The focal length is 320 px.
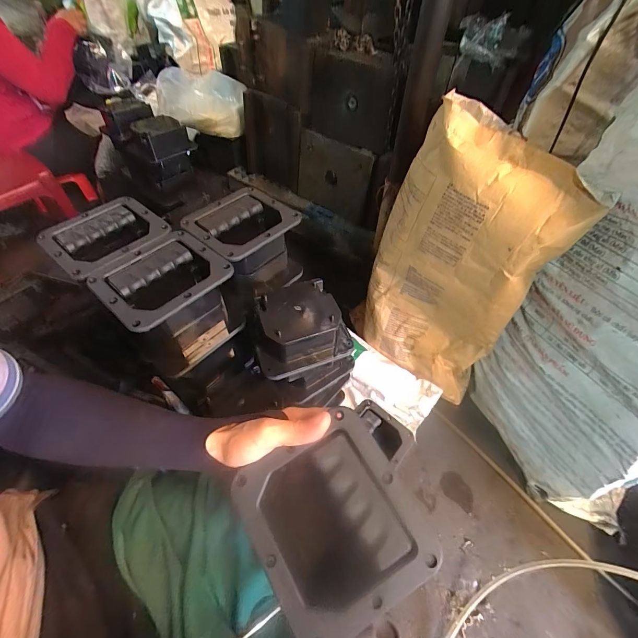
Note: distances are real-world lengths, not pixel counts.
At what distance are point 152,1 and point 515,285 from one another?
266.8cm

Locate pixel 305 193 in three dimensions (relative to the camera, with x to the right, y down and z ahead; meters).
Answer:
(-0.060, -0.546, 1.409)

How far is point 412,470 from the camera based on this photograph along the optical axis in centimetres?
79.5

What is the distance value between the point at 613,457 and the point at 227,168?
5.487ft

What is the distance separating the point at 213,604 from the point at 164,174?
3.485 ft

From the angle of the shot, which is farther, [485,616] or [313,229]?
[313,229]

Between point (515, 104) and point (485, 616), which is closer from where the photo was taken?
point (485, 616)

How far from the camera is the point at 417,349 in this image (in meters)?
0.869

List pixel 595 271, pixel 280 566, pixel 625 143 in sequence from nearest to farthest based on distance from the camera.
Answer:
pixel 280 566
pixel 625 143
pixel 595 271

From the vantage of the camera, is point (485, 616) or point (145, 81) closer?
point (485, 616)

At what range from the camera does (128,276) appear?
43.1 centimetres

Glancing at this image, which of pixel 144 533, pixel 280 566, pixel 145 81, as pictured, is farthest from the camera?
pixel 145 81

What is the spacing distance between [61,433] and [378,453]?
0.340 m

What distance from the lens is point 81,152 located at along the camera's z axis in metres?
1.391

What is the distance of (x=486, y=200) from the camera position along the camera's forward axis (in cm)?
55.8

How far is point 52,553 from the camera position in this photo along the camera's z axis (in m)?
0.352

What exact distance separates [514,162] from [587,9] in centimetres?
38.6

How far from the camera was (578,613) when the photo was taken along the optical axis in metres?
0.632

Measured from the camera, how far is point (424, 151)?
2.138 ft

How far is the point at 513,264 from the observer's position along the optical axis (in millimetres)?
574

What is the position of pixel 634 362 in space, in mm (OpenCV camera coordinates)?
(513, 70, 527)

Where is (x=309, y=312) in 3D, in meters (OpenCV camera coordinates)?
(-0.015, -0.010, 0.487)

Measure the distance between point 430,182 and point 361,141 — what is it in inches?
32.48
